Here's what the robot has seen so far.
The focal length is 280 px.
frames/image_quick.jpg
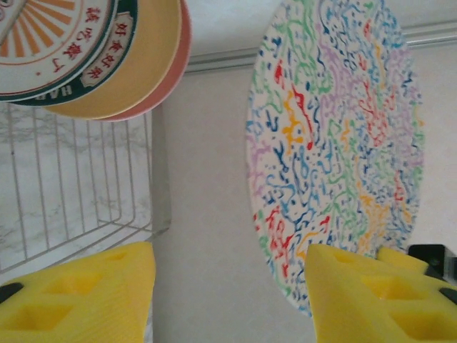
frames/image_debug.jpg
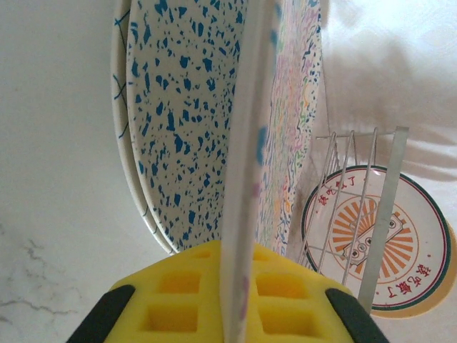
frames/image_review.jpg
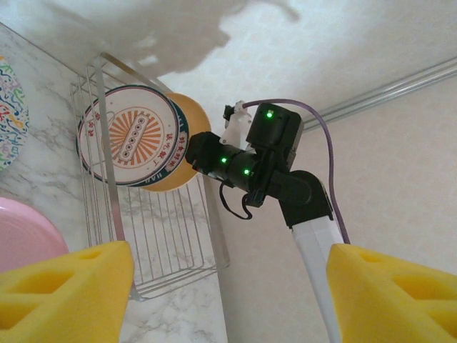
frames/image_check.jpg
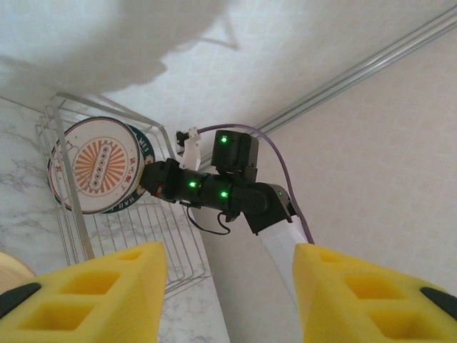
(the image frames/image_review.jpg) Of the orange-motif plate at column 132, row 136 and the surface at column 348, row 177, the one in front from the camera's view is the orange-motif plate at column 132, row 136.
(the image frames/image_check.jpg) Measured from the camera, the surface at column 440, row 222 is 626 millimeters away.
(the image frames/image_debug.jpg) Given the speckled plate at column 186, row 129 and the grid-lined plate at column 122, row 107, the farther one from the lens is the speckled plate.
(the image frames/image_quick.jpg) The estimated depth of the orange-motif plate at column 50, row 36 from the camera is 220 millimeters.
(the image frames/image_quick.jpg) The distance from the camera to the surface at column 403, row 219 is 270 millimeters.
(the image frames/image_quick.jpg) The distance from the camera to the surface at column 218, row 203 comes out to 667 millimeters.
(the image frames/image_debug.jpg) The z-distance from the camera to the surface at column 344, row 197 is 381 millimeters.
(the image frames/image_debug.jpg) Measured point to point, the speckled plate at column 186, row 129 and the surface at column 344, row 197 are 309 millimeters apart.
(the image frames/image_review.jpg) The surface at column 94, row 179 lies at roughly 502 millimeters from the camera.
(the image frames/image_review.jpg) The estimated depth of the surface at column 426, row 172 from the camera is 693 millimeters.
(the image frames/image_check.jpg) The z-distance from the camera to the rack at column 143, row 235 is 657 millimeters.
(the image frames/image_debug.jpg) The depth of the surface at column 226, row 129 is 168 millimeters.
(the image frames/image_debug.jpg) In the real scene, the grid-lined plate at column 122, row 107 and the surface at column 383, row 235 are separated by 299 millimeters, point to point.
